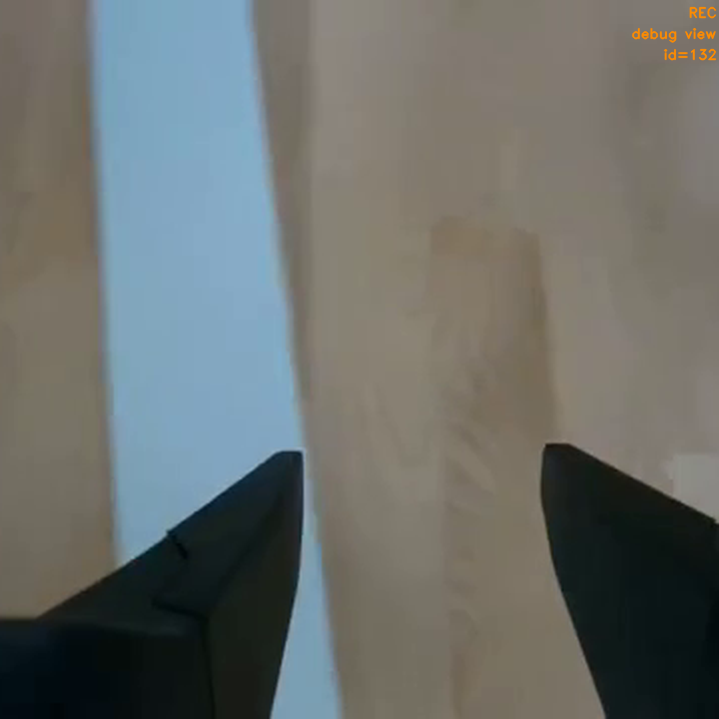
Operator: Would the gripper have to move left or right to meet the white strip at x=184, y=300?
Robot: left
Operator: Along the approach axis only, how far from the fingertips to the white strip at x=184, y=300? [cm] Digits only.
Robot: 8.7
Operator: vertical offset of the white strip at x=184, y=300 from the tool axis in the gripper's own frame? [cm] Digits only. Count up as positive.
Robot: 0.9
